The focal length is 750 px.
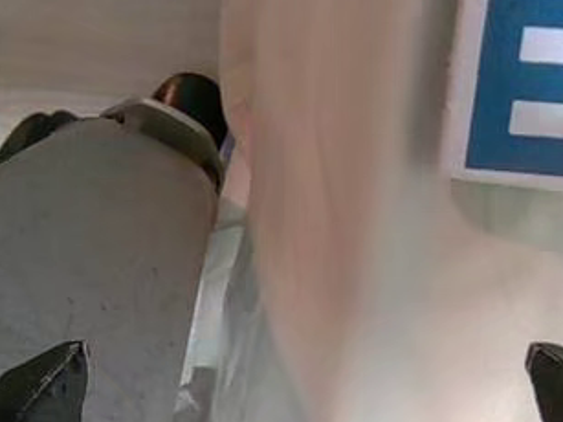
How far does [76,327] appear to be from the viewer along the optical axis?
0.150 meters

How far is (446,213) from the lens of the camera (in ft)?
0.494

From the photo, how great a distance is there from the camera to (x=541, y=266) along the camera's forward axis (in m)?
0.151

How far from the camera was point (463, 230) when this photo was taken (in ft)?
0.494

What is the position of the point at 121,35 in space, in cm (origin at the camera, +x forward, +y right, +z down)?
(57.9, -12.4, -13.4)

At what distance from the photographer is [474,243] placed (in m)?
0.151

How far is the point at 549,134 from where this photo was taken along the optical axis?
0.443 ft

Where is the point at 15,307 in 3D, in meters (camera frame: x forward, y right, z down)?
(0.144, -0.053, 0.019)

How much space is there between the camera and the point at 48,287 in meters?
0.155

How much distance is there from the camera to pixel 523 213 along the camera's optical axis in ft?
0.490

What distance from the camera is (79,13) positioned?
57.8 centimetres

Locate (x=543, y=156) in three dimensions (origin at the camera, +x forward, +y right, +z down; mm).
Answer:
(135, 46, -9)
